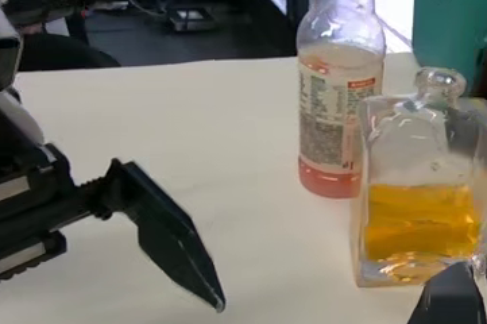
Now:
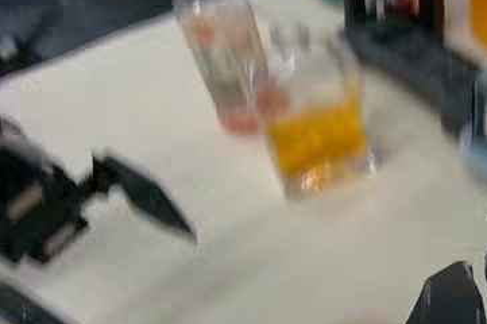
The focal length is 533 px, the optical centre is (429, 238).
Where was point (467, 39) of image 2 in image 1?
out of view
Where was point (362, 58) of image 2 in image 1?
hidden
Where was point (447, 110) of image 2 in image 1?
out of view
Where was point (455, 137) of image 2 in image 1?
out of view
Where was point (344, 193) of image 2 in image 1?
hidden
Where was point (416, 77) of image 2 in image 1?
out of view
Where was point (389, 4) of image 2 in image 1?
out of view
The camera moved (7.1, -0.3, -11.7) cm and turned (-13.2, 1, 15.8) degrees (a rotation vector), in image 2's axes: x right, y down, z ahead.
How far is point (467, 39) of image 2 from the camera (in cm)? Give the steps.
Match in image 1: out of view, so can't triangulate
Estimated depth ≈ 61.7 cm
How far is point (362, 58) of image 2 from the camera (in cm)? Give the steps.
Match in image 1: hidden, so can't triangulate
Estimated depth ≈ 56.9 cm
